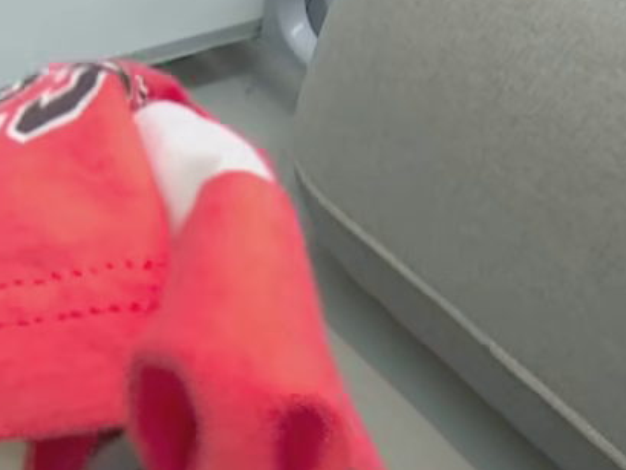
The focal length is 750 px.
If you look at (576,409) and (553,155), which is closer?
(553,155)

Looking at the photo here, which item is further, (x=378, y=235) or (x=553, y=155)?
(x=378, y=235)

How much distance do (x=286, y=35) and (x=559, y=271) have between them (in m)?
0.461

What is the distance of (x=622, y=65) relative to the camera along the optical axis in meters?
0.409

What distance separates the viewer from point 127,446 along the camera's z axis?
0.077 m

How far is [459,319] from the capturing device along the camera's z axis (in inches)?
20.36

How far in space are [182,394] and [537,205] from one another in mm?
400

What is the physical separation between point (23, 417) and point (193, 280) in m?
0.026

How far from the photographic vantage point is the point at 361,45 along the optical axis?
1.661ft

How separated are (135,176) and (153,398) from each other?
3.4 centimetres

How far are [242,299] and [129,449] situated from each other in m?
0.022

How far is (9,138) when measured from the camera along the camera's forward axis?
9.7 cm

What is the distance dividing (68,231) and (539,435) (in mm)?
493

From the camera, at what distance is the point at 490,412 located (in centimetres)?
61.3

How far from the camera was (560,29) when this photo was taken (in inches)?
16.75

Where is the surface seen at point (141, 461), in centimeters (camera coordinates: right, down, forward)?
(-1.7, 2.2, 7.1)

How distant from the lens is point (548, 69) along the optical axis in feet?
1.404

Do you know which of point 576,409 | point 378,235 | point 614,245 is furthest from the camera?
point 378,235

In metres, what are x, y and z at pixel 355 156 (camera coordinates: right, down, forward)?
(0.029, -0.054, 0.535)

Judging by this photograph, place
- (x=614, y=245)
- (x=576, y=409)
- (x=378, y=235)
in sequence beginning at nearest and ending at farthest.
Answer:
(x=614, y=245) < (x=576, y=409) < (x=378, y=235)

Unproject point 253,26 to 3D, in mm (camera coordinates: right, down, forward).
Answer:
(-65, -227, 832)

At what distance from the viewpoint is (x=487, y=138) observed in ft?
1.492
